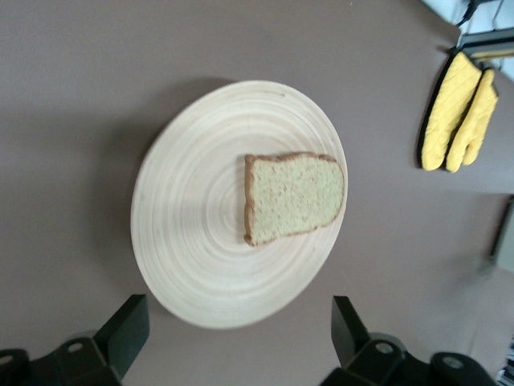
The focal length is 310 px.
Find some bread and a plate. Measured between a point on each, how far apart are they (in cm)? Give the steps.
Bread: at (293, 190), depth: about 41.0 cm
Plate: at (218, 281), depth: about 39.7 cm
Gap in the image plane: about 15.1 cm
Depth gap = 41.0 - 39.7 = 1.3 cm
Total distance = sqrt(gap in the image plane^2 + depth gap^2) = sqrt(15.1^2 + 1.3^2) = 15.2 cm
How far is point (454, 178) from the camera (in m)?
0.742
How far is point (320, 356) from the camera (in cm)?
59.3
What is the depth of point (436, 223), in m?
0.742
